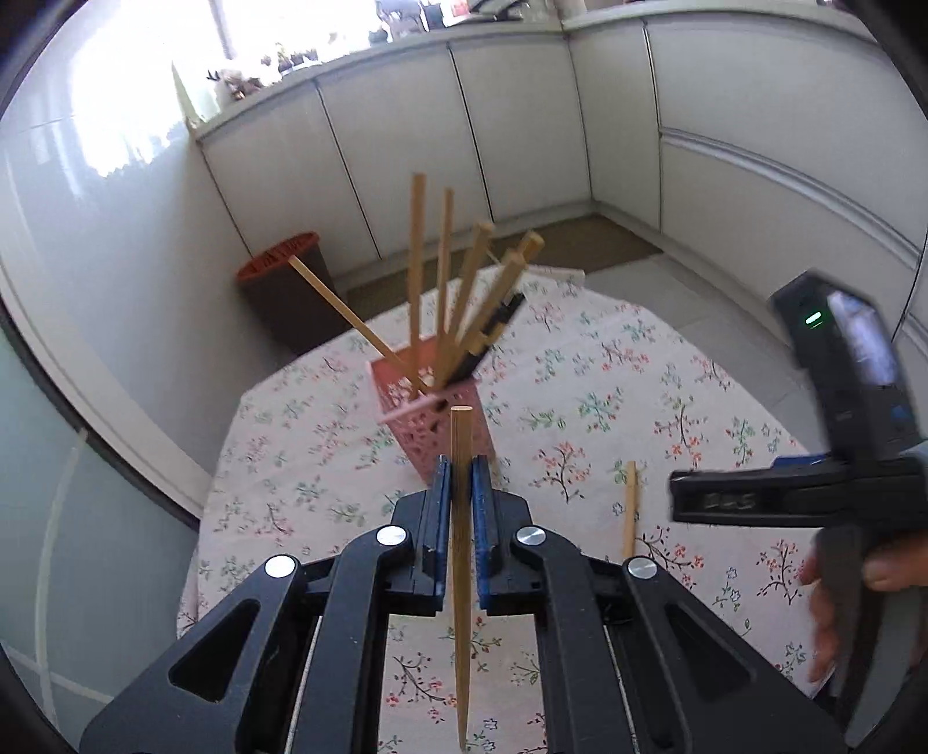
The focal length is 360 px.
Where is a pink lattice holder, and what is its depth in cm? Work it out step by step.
Location: (420, 425)
Opposite edges: (387, 425), (479, 399)
Size in the image = √((479 − 387)² + (425 − 399)²) = 96 px
True size ≈ 6.8 cm
Distance = focal length × true size / size in the image = 360 × 6.8 / 96 = 25.5 cm
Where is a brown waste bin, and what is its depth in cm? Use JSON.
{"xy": [301, 320], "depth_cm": 90.2}
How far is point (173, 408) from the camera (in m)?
0.483
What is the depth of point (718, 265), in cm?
71.6
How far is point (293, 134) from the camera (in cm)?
77.3
